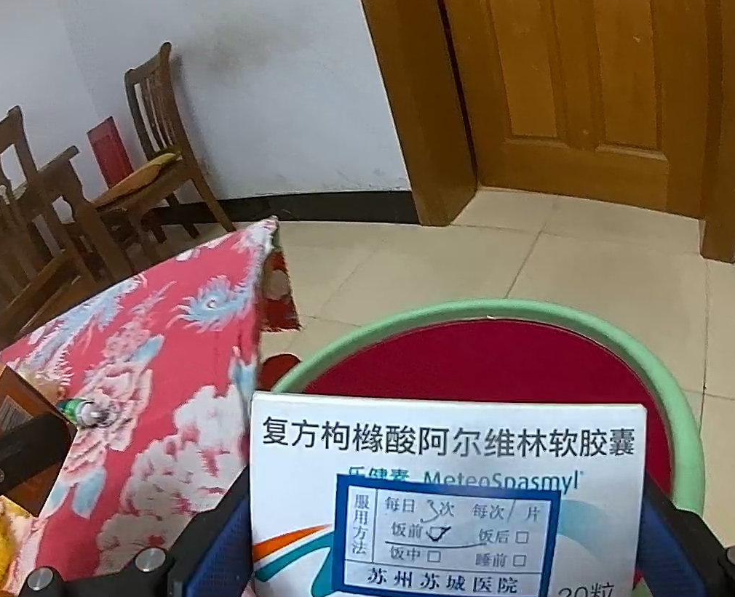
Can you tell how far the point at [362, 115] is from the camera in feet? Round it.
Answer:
It's roughly 4 feet from the lens.
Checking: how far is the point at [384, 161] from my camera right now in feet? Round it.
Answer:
Close to 5 feet.
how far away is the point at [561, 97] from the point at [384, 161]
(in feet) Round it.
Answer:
approx 2 feet
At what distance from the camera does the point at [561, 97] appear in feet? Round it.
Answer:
I'd say 4 feet.
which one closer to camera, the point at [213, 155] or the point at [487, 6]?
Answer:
Going with the point at [487, 6].
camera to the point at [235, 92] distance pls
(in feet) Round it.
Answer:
Around 5 feet.
